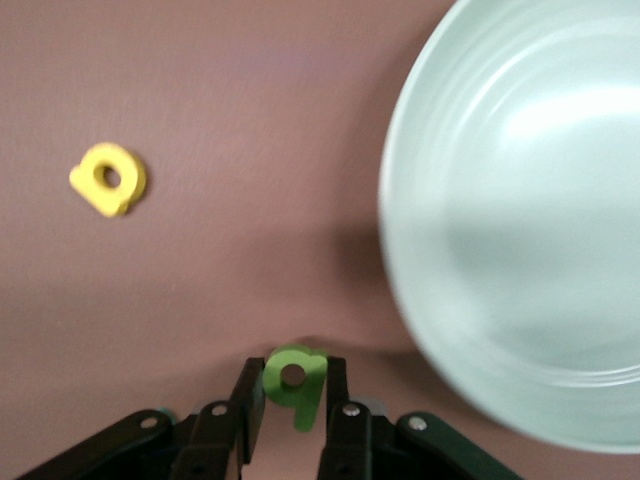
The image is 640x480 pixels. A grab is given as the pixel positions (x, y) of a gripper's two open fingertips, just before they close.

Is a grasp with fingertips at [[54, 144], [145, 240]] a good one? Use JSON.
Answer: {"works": true}

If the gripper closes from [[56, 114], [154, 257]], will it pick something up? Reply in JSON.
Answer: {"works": true}

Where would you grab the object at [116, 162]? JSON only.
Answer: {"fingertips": [[113, 239], [117, 121]]}

